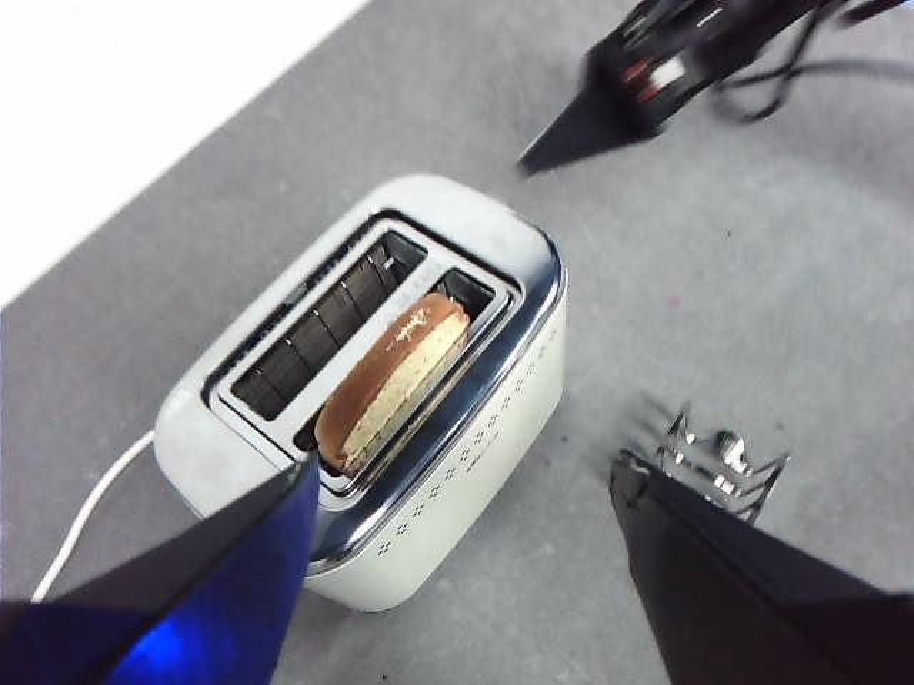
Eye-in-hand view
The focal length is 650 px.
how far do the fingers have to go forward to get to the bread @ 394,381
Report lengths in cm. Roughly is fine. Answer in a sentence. Along the tool axis, the bread @ 394,381 sits beyond the tool tip by 18 cm.
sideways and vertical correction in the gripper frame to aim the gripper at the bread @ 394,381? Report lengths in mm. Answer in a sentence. Aligning the claw with the bread @ 394,381 in the gripper frame takes 36 mm to the left and 58 mm down.
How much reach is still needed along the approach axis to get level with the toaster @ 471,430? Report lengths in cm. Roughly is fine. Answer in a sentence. Along where the gripper points, the separation between its tips and the toaster @ 471,430 is 20 cm.
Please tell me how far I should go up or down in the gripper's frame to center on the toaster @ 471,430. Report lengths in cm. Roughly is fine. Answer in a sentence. The gripper's vertical error to the toaster @ 471,430, expressed in its own frame, is 10 cm down.
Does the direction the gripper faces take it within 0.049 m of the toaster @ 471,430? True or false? false
